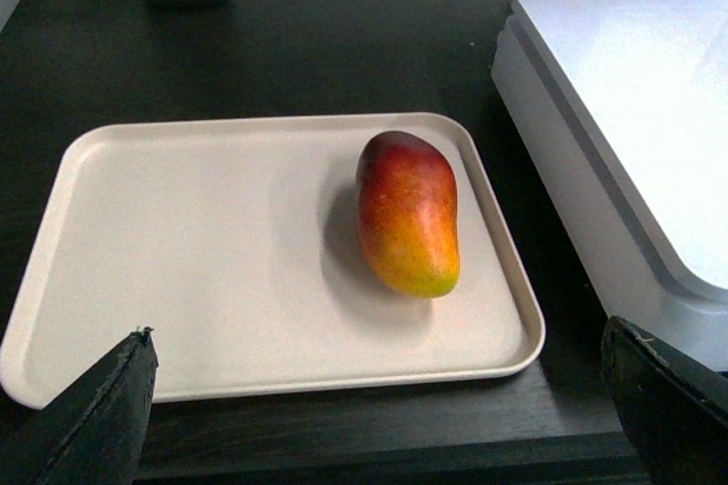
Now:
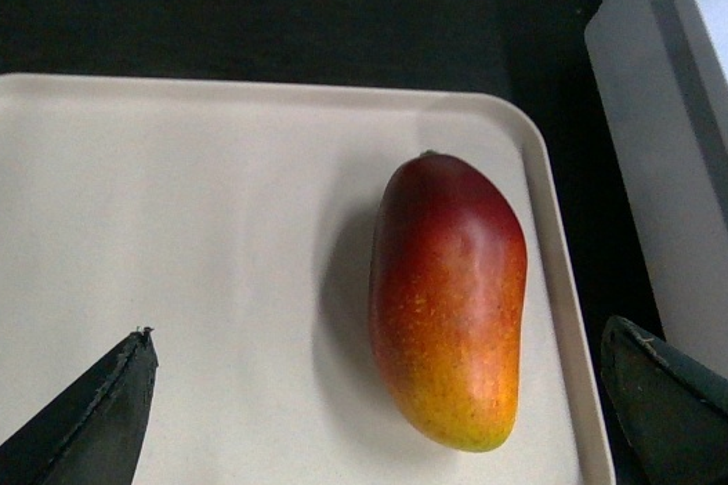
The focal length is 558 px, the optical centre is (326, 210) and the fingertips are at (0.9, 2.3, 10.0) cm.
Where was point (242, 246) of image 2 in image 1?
[268, 212]
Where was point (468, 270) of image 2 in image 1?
[412, 177]
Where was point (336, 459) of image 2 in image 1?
[344, 329]
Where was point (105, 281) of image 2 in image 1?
[177, 238]
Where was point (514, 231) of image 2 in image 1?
[443, 161]
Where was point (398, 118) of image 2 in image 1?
[369, 132]
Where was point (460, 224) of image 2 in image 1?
[406, 156]
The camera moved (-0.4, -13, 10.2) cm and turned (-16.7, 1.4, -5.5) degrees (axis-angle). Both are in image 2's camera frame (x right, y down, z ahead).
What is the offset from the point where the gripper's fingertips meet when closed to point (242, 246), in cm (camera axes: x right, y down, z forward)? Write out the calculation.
Match in image 1: (268, 212)
Lens distortion: small
Without the rotation = (268, 212) rotated by (16.7, -1.4, 5.5) degrees = (259, 38)
Parallax in y = 38 - 246 = -208 px
Pixels from centre = 38 - 210 = -172 px
Depth = (focal length × move down - pixels from centre × move ahead) / parallax = (558 × (-13) - (-172) × 10.2) / (-208) = (-7254 - (-1754.4)) / (-208) = -5499.6 / (-208) = 26.4 cm
Right of the camera = (x - centre x) × depth / focal length = (242 - 326) × 26.4 / 558 = -4.0 cm
Down from the camera = (y - centre y) × depth / focal length = (246 - 210) × 26.4 / 558 = 1.7 cm
From the fingertips = (right, down, depth) - fingertips = (-4.0, 1.7, 26.4) - (0.9, 2.3, 10.0) = (-4.9, -0.6, 16.4) cm
Would the fingertips close on that exact spot? no
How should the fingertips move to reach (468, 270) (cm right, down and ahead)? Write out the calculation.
Match in image 1: (412, 177)
Lens distortion: small
Without the rotation = (412, 177) rotated by (16.7, -1.4, 5.5) degrees = (414, 15)
Parallax in y = 15 - 270 = -255 px
Pixels from centre = 15 - 210 = -195 px
Depth = (focal length × move down - pixels from centre × move ahead) / parallax = (558 × (-13) - (-195) × 10.2) / (-255) = (-7254 - (-1989)) / (-255) = -5265 / (-255) = 20.6 cm
Right of the camera = (x - centre x) × depth / focal length = (468 - 326) × 20.6 / 558 = 5.2 cm
Down from the camera = (y - centre y) × depth / focal length = (270 - 210) × 20.6 / 558 = 2.2 cm
From the fingertips = (right, down, depth) - fingertips = (5.2, 2.2, 20.6) - (0.9, 2.3, 10.0) = (4.3, -0.1, 10.6) cm
Would the fingertips close on that exact spot? no
